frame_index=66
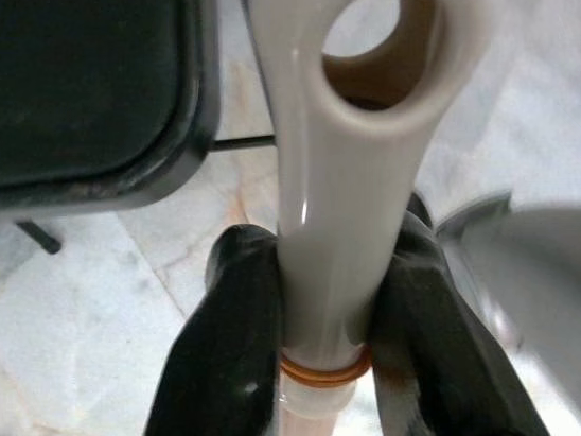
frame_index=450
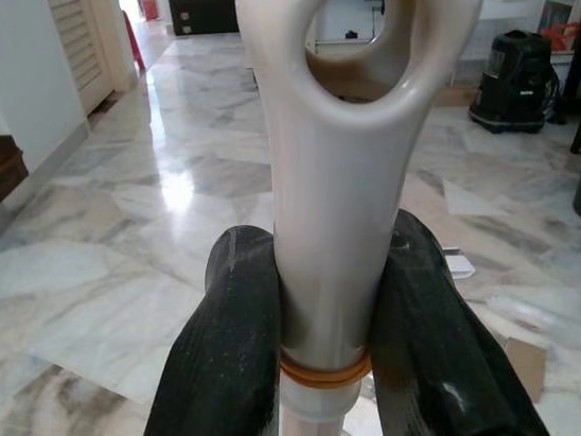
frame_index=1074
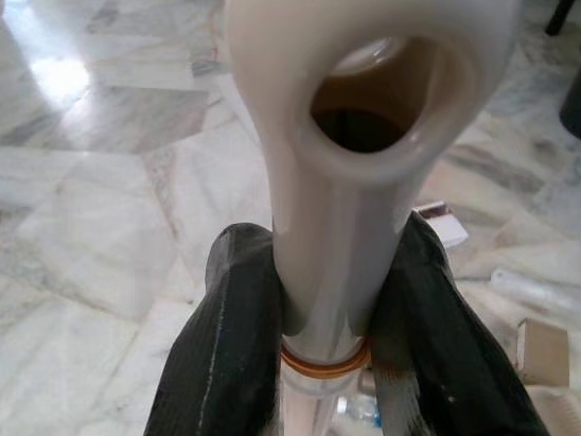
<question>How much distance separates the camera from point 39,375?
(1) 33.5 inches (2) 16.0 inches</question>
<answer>(1)</answer>
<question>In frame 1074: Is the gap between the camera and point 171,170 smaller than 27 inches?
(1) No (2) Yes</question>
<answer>(1)</answer>
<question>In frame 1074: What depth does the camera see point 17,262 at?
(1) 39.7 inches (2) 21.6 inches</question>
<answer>(1)</answer>
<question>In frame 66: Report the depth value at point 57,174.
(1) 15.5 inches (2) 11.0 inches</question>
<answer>(2)</answer>
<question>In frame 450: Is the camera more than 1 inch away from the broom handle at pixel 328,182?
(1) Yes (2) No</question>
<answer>(1)</answer>
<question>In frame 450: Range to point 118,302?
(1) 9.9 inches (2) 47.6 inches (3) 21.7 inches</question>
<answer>(2)</answer>
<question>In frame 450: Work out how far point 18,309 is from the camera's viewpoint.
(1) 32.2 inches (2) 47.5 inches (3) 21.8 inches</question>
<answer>(2)</answer>
